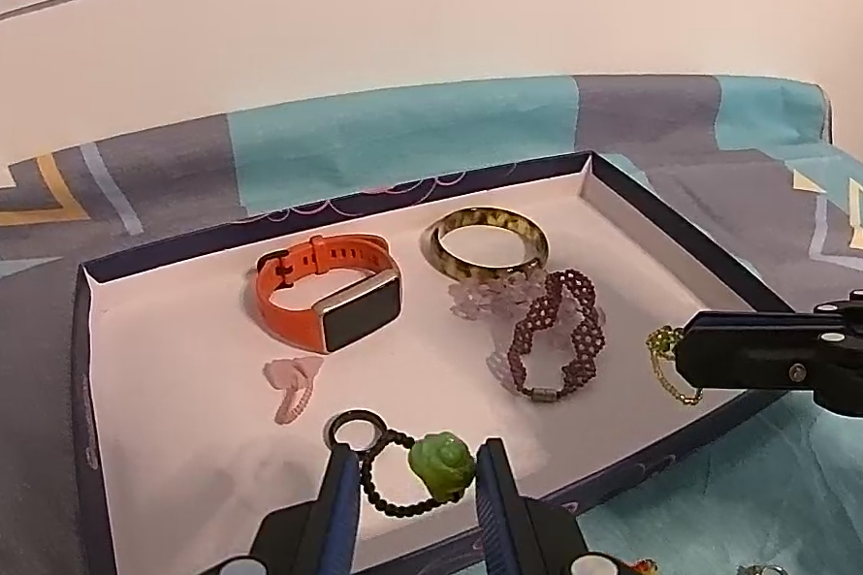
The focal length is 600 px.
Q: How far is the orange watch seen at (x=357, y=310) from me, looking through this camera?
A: The orange watch seen at (x=357, y=310) sits about 24.8 cm away.
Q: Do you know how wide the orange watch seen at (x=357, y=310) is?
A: Best guess: 6.3 cm.
